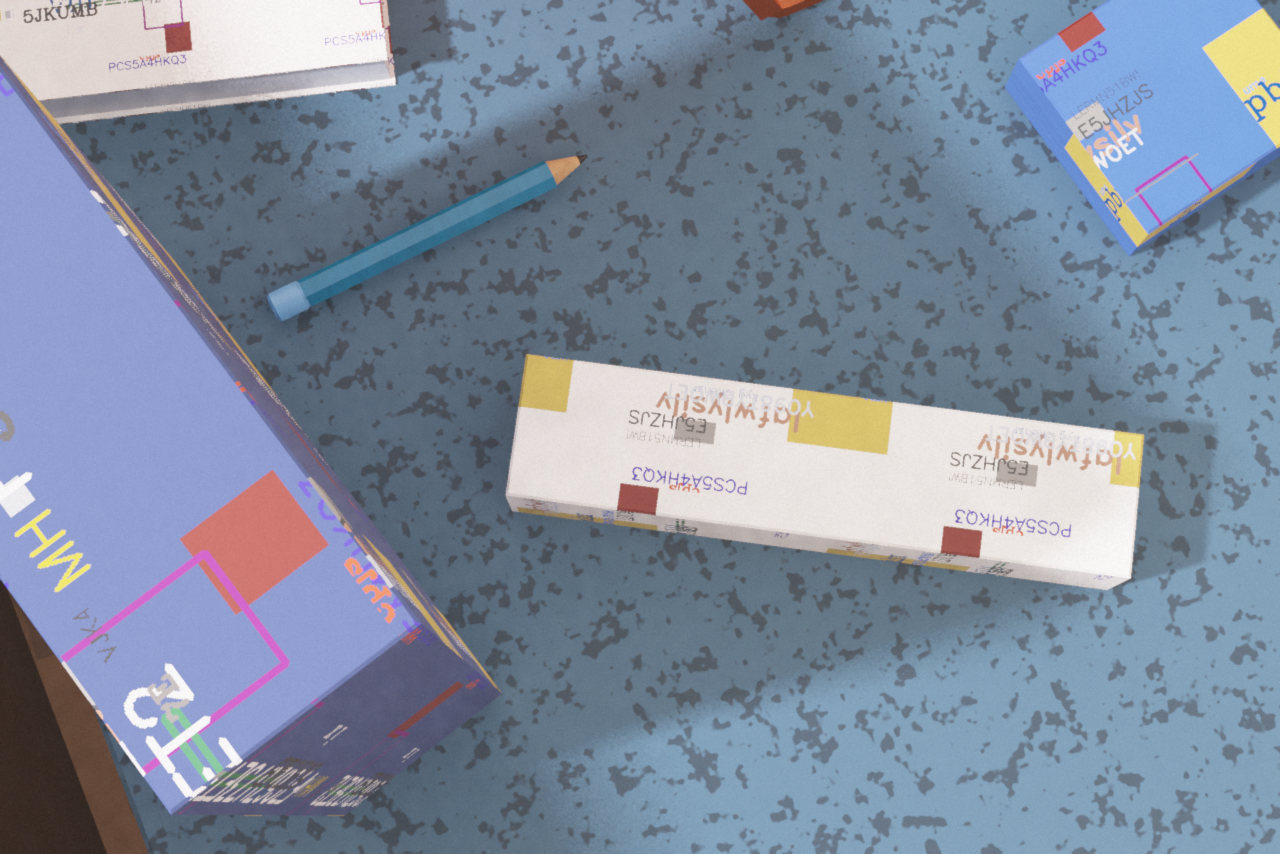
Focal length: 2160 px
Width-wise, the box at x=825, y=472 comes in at 5 centimeters.
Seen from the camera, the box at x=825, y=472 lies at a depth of 66 centimeters.
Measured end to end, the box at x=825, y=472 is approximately 19 centimeters.
